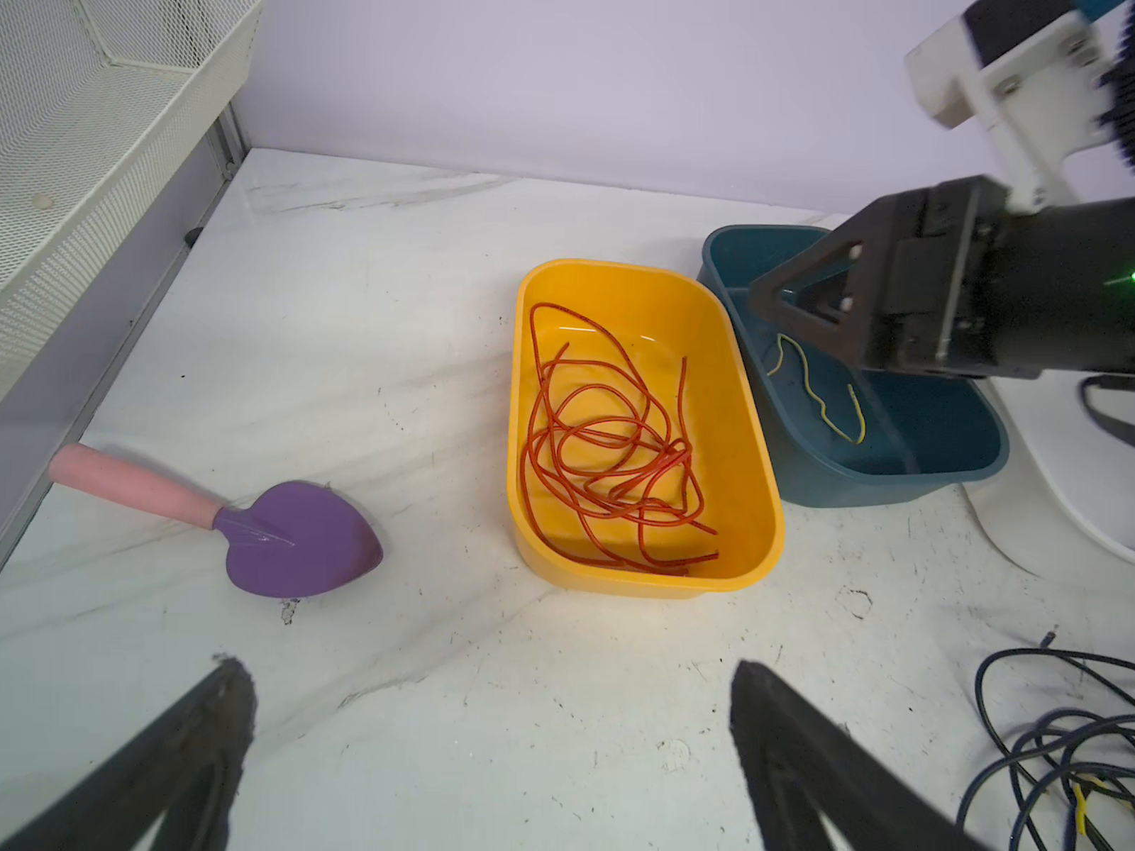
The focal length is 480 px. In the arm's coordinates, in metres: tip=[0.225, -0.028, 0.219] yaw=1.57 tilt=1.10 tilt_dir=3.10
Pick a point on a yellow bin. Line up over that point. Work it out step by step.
Yellow bin: at (658, 308)
Spot straight below the gripper: (464, 760)
Error right in the image ≈ 0.155 m
Error up in the image ≈ 0.295 m
Image right, in the arm's axes = (cos(yaw), sin(yaw)) = (cos(1.57), sin(1.57)) = (0.001, 1.000)
Image up, in the arm's axes = (-sin(yaw), cos(yaw)) = (-1.000, 0.001)
Move = error right × image right + error up × image up = 0.155 × (0.001, 1.000) + 0.295 × (-1.000, 0.001) = (-0.295, 0.155) m
Target = tip + move = (0.225, -0.028) + (-0.295, 0.155) = (-0.070, 0.127) m
Distance to move = √((-0.295)² + 0.155²) = 0.333 m
Lined up before the move (within 0.02 m)? 0.333 ≥ 0.02, so no
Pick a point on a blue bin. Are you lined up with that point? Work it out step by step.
Blue bin: at (932, 445)
Spot straight below the gripper: (464, 760)
Error right in the image ≈ 0.352 m
Error up in the image ≈ 0.183 m
Image right, in the arm's axes = (cos(yaw), sin(yaw)) = (cos(1.57), sin(1.57)) = (0.001, 1.000)
Image up, in the arm's axes = (-sin(yaw), cos(yaw)) = (-1.000, 0.001)
Move = error right × image right + error up × image up = 0.352 × (0.001, 1.000) + 0.183 × (-1.000, 0.001) = (-0.183, 0.352) m
Target = tip + move = (0.225, -0.028) + (-0.183, 0.352) = (0.042, 0.324) m
Distance to move = √((-0.183)² + 0.352²) = 0.397 m
Lined up (within 0.02 m)? 0.397 ≥ 0.02, so no
